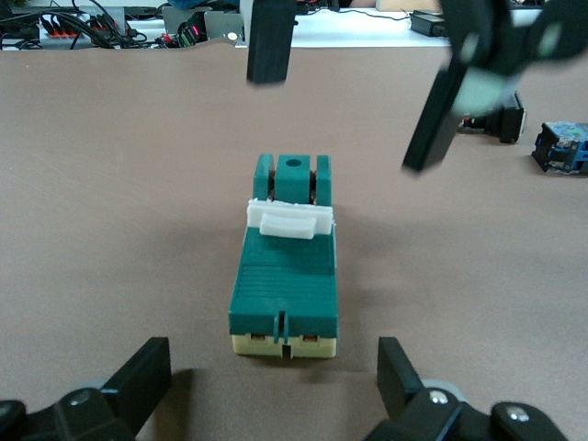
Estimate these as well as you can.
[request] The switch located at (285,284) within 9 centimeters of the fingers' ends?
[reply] yes
